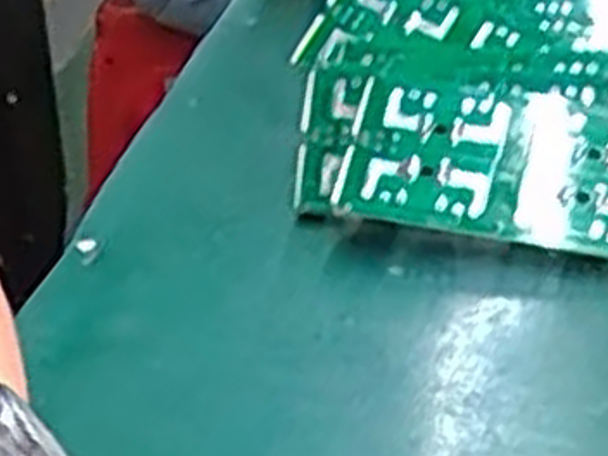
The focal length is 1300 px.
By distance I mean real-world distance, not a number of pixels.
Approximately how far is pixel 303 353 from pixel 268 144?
0.561ft

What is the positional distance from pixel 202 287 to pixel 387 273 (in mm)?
58

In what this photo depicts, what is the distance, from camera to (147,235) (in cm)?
44.2

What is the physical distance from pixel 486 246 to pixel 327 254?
0.053 meters

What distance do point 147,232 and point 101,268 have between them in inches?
1.06

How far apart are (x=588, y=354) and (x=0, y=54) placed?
519mm

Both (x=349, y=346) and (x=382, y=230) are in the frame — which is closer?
(x=349, y=346)

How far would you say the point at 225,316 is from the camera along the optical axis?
0.390 metres

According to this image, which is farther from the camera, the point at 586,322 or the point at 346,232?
the point at 346,232

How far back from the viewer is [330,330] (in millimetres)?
381

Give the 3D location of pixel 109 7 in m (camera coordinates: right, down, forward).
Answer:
(-0.312, -0.355, 2.144)

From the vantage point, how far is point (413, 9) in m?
0.505

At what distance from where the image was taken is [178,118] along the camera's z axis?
1.864 ft

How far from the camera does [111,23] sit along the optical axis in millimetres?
2114

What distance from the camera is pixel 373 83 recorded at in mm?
441

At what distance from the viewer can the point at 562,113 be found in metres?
0.431

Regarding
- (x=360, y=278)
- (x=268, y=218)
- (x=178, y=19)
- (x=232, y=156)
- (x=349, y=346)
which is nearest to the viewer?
(x=349, y=346)

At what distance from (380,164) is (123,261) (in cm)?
8.9

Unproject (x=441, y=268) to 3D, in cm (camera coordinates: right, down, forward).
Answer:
(4.4, 1.3, 41.3)

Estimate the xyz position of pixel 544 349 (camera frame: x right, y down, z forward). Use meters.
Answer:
(0.069, 0.035, 0.366)

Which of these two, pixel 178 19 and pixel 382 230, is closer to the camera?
pixel 382 230

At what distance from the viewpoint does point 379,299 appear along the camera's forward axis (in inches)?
15.63

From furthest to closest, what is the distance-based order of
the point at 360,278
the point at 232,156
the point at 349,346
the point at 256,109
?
1. the point at 256,109
2. the point at 232,156
3. the point at 360,278
4. the point at 349,346
